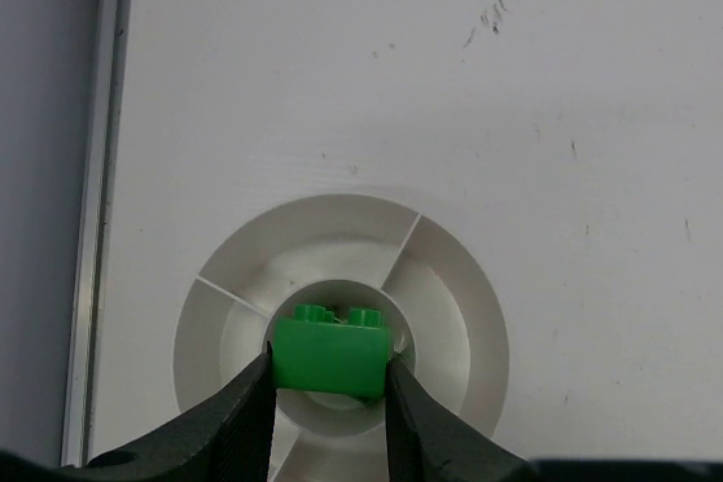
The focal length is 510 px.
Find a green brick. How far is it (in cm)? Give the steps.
Position in the image: (329, 351)
Opposite edges: (272, 339), (388, 360)
Size in the image = sqrt((388 - 272)^2 + (360 - 339)^2) = 118 px
Physical size ≈ 3.2 cm
Distance from the camera = focal length * physical size / size in the image = 510 * 3.2 / 118 = 13.8 cm
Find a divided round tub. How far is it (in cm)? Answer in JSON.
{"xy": [463, 294], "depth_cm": 27.0}
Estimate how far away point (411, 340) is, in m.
0.20
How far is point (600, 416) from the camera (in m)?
0.31
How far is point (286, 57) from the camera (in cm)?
33.6
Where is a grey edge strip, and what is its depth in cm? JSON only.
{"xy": [97, 184], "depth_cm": 34.2}
